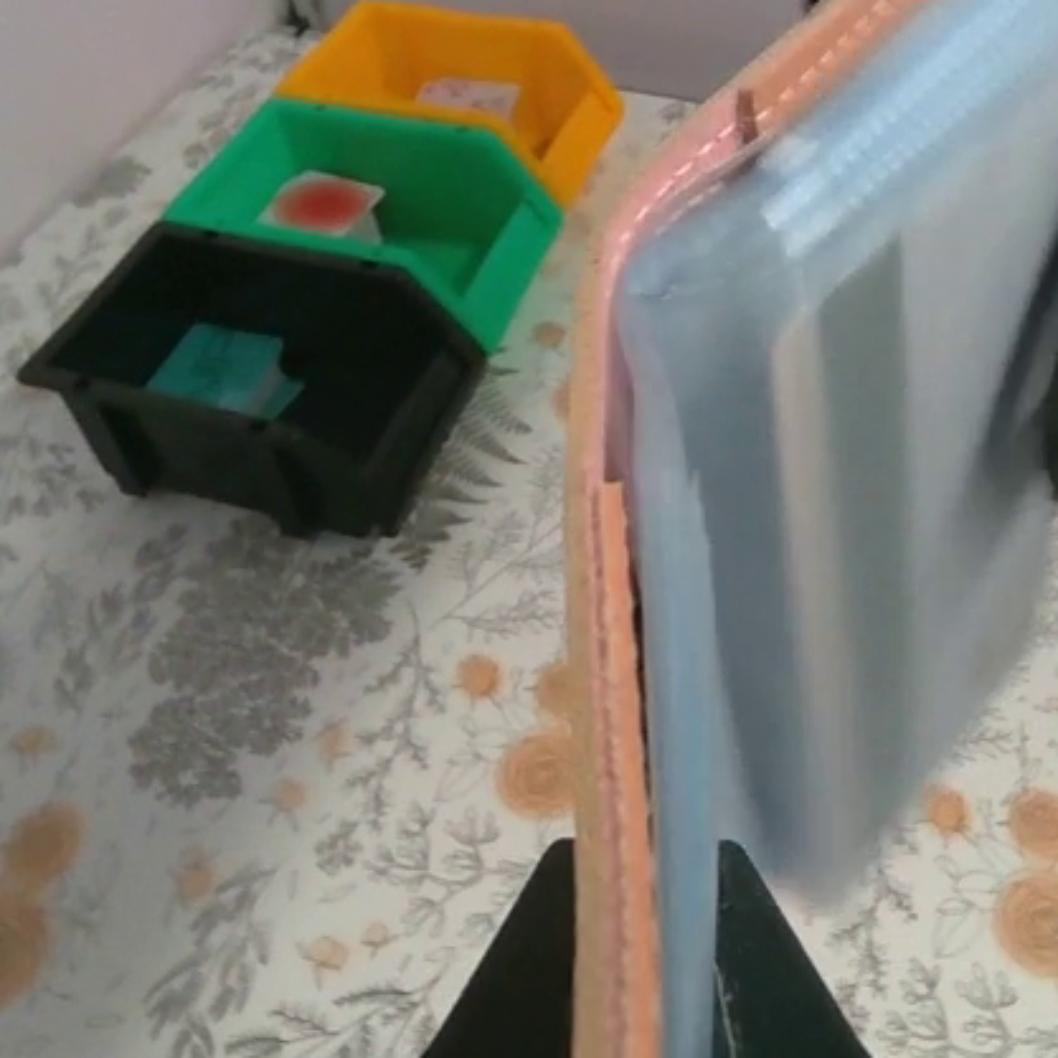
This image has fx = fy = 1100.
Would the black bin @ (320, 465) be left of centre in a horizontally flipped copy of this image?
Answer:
No
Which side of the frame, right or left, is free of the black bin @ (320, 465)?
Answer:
Right
